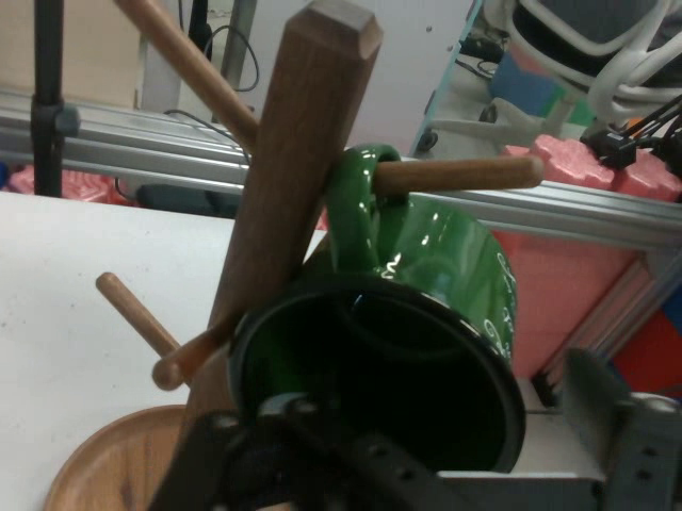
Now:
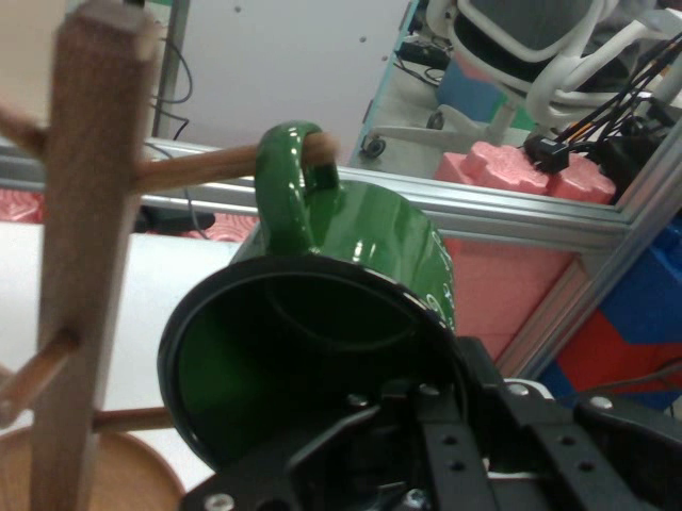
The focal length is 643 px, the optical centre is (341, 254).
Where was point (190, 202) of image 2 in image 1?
hidden
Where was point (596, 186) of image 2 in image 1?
[662, 183]
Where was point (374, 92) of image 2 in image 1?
[437, 82]
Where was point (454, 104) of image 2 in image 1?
[508, 98]
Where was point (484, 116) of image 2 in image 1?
[539, 110]
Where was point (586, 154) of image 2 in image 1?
[651, 150]
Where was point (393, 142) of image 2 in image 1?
[445, 134]
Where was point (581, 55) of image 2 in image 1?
[647, 50]
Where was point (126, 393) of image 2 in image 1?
hidden
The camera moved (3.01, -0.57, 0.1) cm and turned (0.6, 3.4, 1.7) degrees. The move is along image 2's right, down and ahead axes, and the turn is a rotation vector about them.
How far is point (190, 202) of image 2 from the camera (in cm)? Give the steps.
Same point in image 1: hidden, so can't triangulate
Depth: about 82.9 cm
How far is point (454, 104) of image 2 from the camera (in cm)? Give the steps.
Same point in image 1: (508, 98)
Lens distortion: small
Without the rotation = (508, 98) rotated by (-0.6, -3.4, -1.7) degrees = (463, 103)
Parallax in x = 463 - 454 = 9 px, too small to triangulate
Depth: about 261.5 cm
